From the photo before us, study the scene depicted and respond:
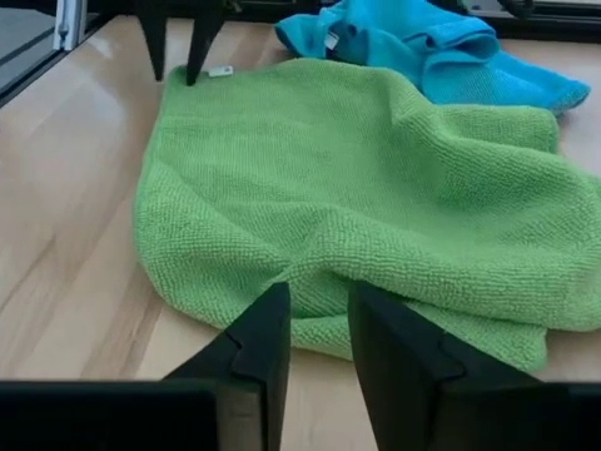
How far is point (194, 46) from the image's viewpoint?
318 millimetres

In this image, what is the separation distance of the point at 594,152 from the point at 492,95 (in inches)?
3.13

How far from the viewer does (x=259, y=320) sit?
80mm

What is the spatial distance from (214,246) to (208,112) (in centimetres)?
15.6

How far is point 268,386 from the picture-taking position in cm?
6.2

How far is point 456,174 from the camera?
21.4 centimetres

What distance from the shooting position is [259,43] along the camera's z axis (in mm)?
413

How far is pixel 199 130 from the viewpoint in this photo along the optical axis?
0.28 m

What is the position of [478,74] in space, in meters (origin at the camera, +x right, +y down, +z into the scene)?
(0.139, -0.118, 0.326)

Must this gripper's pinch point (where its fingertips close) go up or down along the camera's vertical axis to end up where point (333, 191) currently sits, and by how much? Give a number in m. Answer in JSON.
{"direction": "up", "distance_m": 0.039}

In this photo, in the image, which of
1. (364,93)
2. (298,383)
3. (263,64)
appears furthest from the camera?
(263,64)

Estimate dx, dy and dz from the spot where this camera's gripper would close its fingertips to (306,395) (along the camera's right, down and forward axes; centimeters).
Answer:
(-0.3, 4.6, 4.7)

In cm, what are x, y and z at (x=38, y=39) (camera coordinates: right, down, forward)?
(-26.7, -18.9, 39.6)

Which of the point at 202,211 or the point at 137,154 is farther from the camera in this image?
the point at 137,154

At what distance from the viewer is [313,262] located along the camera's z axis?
0.550ft

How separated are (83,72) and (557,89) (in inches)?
15.33

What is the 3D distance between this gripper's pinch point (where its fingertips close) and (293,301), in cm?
6.1

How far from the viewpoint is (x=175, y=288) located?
179mm

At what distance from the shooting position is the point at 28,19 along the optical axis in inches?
17.35

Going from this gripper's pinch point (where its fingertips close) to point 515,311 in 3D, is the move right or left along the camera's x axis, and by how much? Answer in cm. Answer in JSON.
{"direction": "right", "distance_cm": 8.1}

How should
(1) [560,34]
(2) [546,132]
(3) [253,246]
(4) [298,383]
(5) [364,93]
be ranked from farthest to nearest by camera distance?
(1) [560,34], (5) [364,93], (2) [546,132], (3) [253,246], (4) [298,383]

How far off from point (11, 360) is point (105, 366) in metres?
0.04

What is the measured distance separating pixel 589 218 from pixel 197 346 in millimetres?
176

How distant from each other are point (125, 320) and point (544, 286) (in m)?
0.17

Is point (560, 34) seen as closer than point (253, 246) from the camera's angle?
No

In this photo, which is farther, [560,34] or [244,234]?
[560,34]

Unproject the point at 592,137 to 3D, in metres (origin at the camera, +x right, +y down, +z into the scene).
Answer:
(0.214, -0.065, 0.308)
